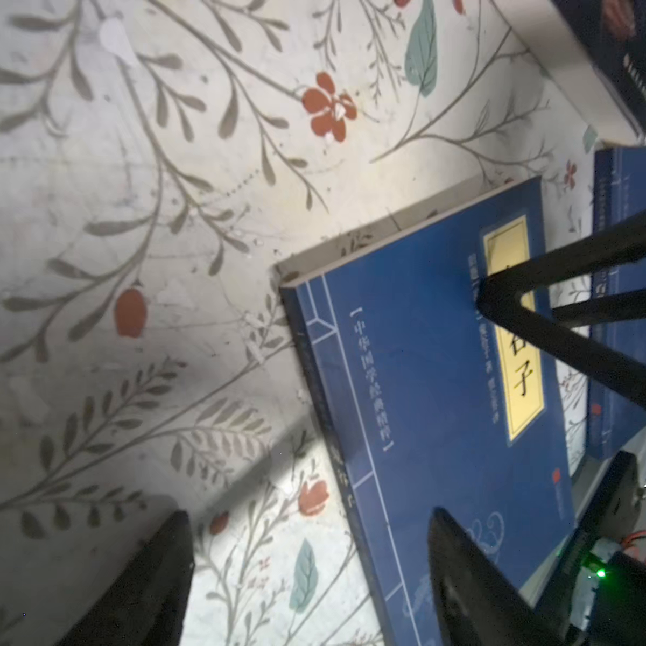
In this shot from the gripper camera, is the yellow label at [505, 243] aligned to within 40 mm with the direction the gripper points?
A) No
B) Yes
A) No
Horizontally, is the gripper to the left or right of the navy book at [437, 395] in the frame?
A) right
B) left
B) left
Should the yellow label at [505, 243] go down or up in the frame in order to reach the navy book at [437, 395]?
A) up
B) down
B) down
i'm wondering: would 24 mm forward leave the fingertips short of the navy book at [437, 395]?
A) No
B) Yes
B) Yes
